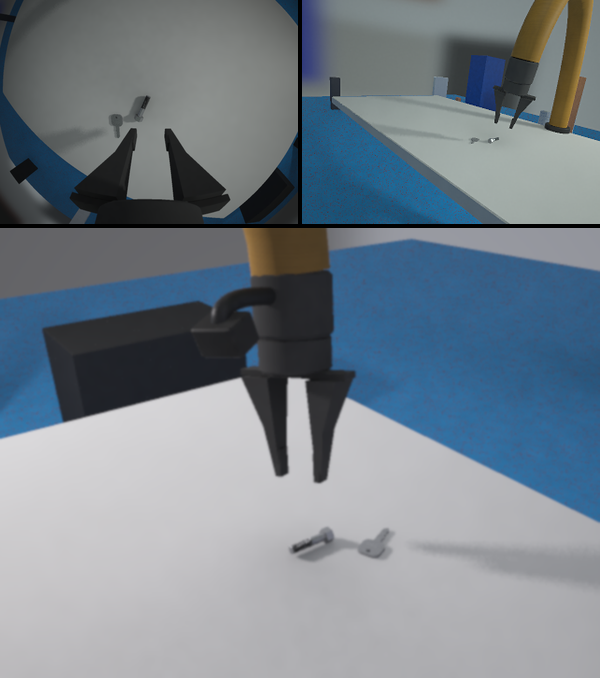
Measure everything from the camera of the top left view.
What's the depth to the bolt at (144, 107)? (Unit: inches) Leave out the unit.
7.4
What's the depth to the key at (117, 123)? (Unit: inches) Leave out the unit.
8.2
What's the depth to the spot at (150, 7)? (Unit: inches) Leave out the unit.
6.0
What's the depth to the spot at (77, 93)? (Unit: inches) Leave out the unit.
8.3
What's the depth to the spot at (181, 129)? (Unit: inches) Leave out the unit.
7.7
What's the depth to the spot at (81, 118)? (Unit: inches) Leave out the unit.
8.8
